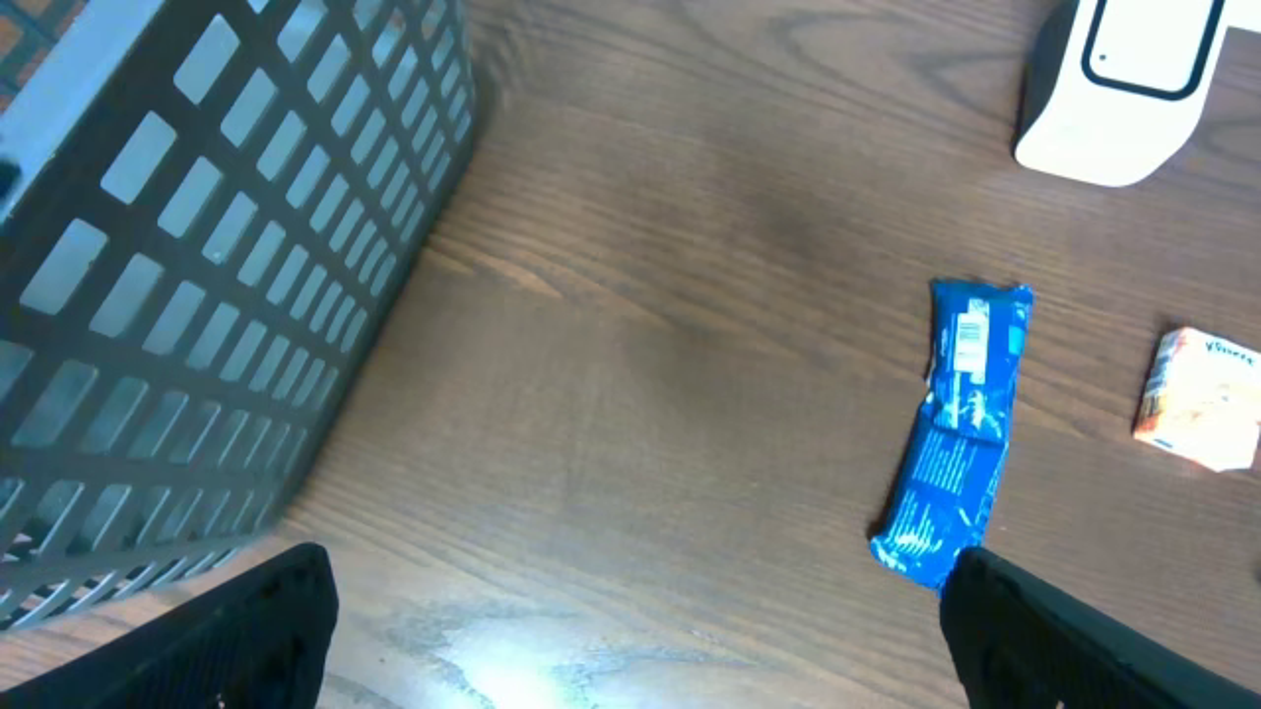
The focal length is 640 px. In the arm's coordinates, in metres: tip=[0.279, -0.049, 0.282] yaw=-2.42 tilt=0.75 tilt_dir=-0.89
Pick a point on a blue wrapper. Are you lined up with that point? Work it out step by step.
Blue wrapper: at (956, 453)
Where the gripper would land, going straight down: (614, 555)
Error right in the picture ≈ 0.198 m
Error up in the picture ≈ 0.057 m
Picture right, in the arm's axes = (cos(yaw), sin(yaw)) = (cos(-2.42), sin(-2.42)) = (-0.751, -0.661)
Picture up, in the arm's axes = (-sin(yaw), cos(yaw)) = (0.661, -0.751)
Move = error right × picture right + error up × picture up = 0.198 × (-0.751, -0.661) + 0.057 × (0.661, -0.751) = (-0.111, -0.174) m
Target = tip + move = (0.279, -0.049) + (-0.111, -0.174) = (0.168, -0.223) m
Length of the move = √((-0.111)² + (-0.174)²) = 0.206 m
Lined up (within 0.02 m)? 0.206 ≥ 0.02, so no
